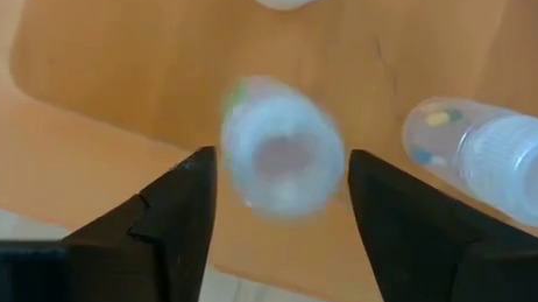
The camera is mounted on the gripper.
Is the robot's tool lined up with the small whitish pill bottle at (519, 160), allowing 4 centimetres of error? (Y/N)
N

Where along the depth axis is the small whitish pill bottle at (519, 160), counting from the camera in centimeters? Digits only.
10.9

